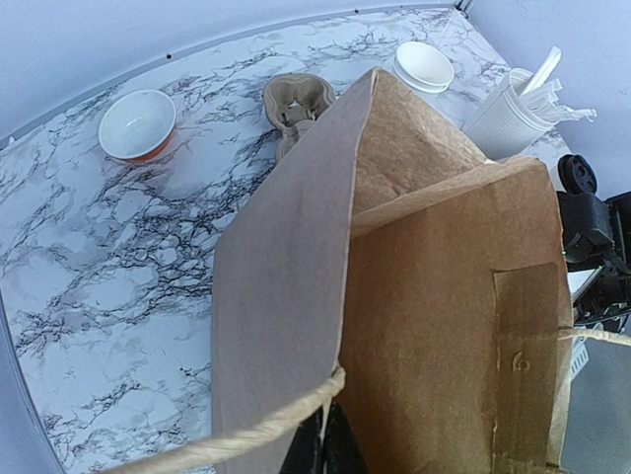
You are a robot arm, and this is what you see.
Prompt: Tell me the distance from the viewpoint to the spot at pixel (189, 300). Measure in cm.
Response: 39.5 cm

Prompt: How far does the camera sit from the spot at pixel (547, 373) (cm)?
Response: 14.5 cm

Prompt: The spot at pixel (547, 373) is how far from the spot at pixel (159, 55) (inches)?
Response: 27.3 in

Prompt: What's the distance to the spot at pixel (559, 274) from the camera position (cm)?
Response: 14.7 cm

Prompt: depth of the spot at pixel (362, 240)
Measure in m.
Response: 0.237 m

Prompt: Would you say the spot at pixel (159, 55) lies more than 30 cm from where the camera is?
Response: Yes

